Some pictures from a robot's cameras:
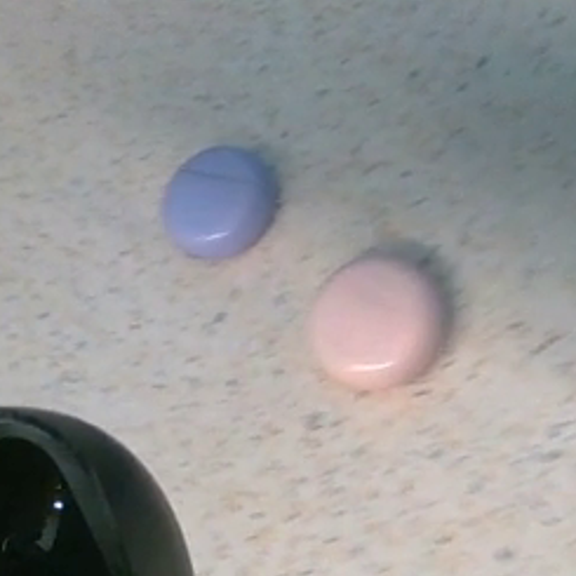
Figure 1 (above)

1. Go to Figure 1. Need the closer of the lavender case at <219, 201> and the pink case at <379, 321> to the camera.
the pink case
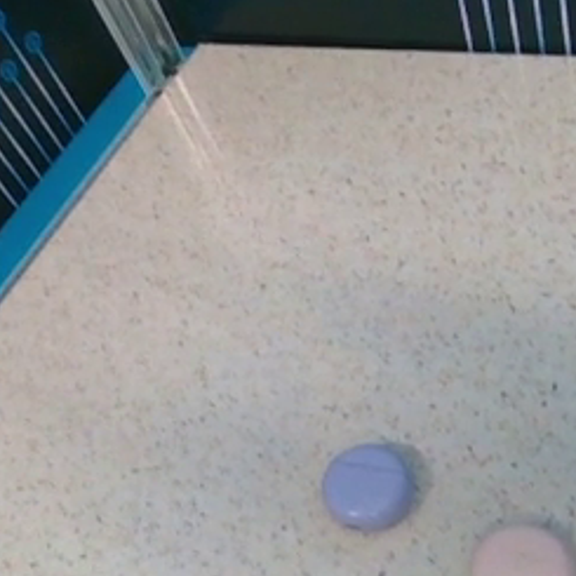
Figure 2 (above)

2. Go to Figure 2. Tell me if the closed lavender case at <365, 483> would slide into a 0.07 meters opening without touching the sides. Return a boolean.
true
